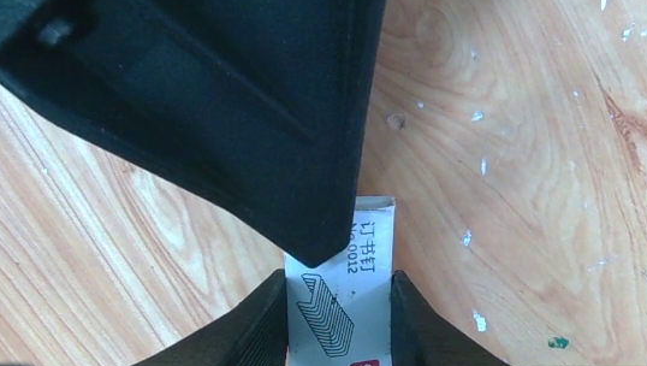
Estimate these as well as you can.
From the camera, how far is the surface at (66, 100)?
8.2 centimeters
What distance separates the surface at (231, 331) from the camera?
9.7 centimeters
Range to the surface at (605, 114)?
14.1 centimeters
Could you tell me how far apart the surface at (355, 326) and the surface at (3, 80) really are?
9.3 centimeters
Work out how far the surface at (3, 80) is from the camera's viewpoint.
7.6 centimeters
